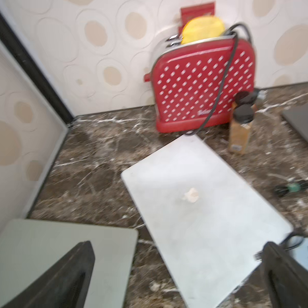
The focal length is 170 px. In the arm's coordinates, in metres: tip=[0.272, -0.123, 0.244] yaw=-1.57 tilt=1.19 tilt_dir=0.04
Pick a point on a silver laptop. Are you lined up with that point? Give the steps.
Silver laptop: pixel (198, 203)
Going straight down, the gripper lands at: (192, 291)
Gap right in the image ≈ 0.020 m
Gap up in the image ≈ 0.133 m
Image right, in the arm's axes = (cos(yaw), sin(yaw)) = (cos(-1.57), sin(-1.57)) = (0.001, -1.000)
Image up, in the arm's axes = (-sin(yaw), cos(yaw)) = (1.000, 0.001)
Move = gap right × image right + gap up × image up = 0.020 × (0.001, -1.000) + 0.133 × (1.000, 0.001) = (0.133, -0.020) m
New position = tip + move = (0.272, -0.123) + (0.133, -0.020) = (0.405, -0.143) m
Distance to move = √(0.133² + (-0.020)²) = 0.134 m
Lined up (within 0.02 m)? 0.134 ≥ 0.02, so no
